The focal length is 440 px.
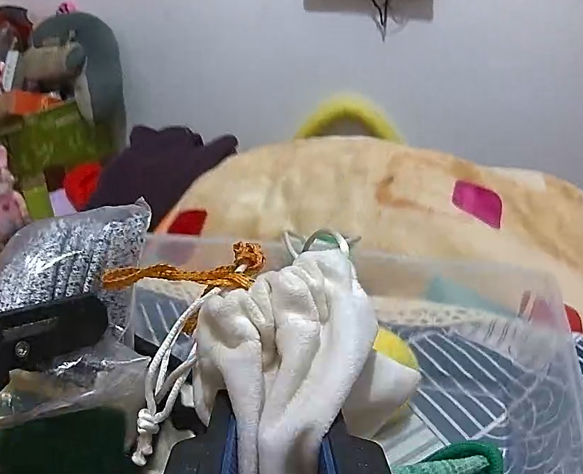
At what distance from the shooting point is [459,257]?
51.8 cm

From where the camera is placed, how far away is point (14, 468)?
0.112m

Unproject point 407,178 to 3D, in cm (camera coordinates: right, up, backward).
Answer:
(18.0, 9.4, -67.0)

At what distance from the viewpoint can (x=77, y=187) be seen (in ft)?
3.361

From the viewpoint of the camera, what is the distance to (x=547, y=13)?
3.498ft

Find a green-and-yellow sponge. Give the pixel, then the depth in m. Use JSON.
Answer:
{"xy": [56, 450], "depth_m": 0.116}

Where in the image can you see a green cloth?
(454, 467)

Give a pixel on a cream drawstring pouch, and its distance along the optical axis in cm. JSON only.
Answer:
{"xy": [298, 354], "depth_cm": 10.2}

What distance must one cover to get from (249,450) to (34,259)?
103 mm

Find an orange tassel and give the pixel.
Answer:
[191,271]

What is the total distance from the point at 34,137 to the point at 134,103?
46.9cm

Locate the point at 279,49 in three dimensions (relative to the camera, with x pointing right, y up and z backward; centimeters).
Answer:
(-3.5, 64.2, -140.5)

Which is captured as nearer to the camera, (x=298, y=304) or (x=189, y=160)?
(x=298, y=304)

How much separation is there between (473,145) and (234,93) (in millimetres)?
843

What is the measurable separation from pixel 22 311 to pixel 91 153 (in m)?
1.653

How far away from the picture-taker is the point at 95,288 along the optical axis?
5.43 inches

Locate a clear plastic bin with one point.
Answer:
(539, 389)

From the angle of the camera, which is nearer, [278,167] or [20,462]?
[20,462]

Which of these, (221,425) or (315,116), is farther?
(315,116)

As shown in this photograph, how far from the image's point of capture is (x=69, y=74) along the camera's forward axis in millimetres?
1449

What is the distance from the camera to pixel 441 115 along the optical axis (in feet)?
4.424

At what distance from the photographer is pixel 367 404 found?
117 millimetres
